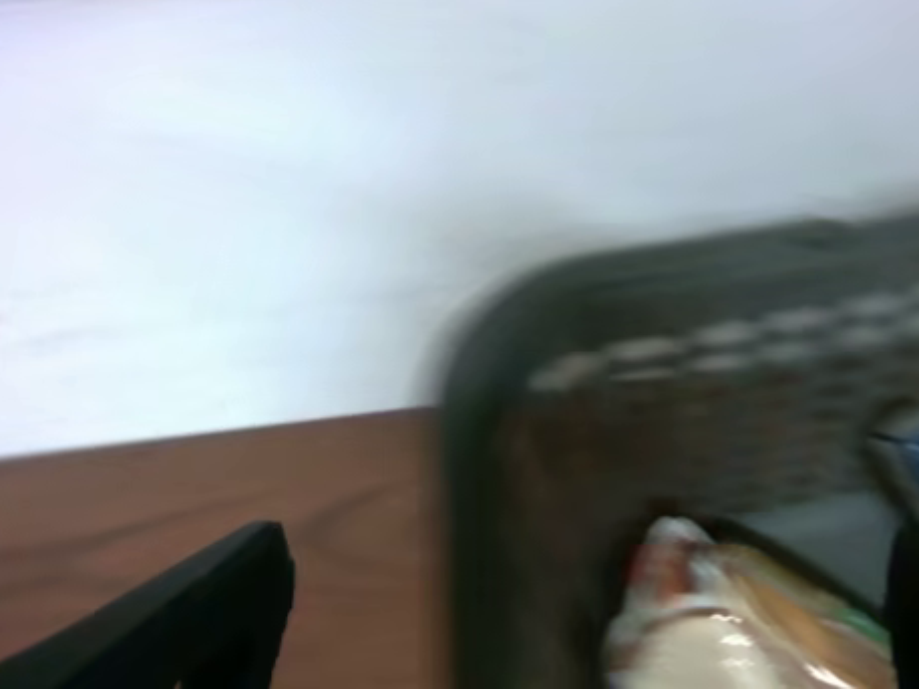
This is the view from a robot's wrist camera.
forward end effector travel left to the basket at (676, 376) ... 19.5 cm
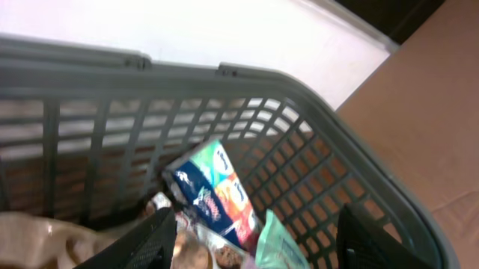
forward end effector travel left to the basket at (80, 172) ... 13.2 cm
